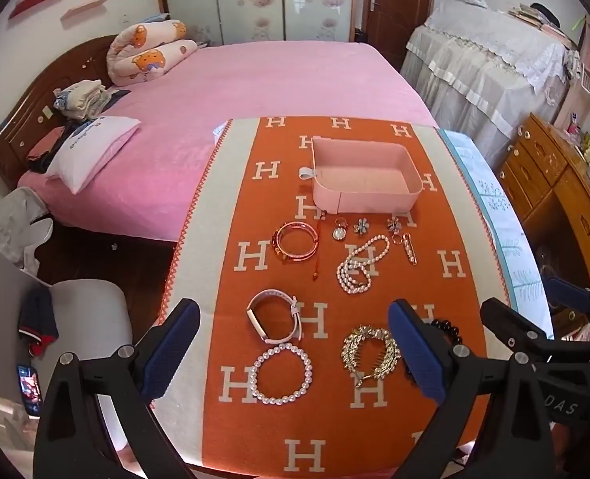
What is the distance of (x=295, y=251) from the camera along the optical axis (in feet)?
1.09

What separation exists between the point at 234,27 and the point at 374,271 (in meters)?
2.87

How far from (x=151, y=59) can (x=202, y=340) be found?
176.1 cm

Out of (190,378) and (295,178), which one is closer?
(190,378)

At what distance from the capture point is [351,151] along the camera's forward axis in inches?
16.02

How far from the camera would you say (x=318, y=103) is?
80.6 centimetres

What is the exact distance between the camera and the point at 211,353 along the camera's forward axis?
0.26m

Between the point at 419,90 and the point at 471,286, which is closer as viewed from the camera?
the point at 471,286

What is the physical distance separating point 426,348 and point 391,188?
1.182 feet

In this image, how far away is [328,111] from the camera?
30.37 inches

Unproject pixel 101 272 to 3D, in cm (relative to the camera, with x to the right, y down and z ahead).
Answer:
(-105.4, 19.2, 101.0)

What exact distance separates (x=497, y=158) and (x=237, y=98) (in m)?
1.47

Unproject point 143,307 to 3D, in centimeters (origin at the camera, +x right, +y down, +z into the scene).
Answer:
(-69.9, 32.2, 94.1)

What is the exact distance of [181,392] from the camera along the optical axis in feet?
0.75

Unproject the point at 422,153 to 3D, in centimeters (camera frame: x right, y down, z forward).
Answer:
(27.9, -18.6, 45.4)

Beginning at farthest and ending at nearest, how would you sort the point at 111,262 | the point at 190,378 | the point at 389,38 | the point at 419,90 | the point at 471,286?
the point at 389,38, the point at 419,90, the point at 111,262, the point at 471,286, the point at 190,378

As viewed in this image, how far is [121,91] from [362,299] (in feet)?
5.88

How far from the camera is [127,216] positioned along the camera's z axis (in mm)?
687

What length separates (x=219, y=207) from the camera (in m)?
0.38

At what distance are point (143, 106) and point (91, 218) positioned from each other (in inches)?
24.47

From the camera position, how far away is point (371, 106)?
0.80 meters

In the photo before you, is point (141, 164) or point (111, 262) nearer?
point (141, 164)

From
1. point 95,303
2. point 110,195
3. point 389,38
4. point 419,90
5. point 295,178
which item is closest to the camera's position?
point 295,178
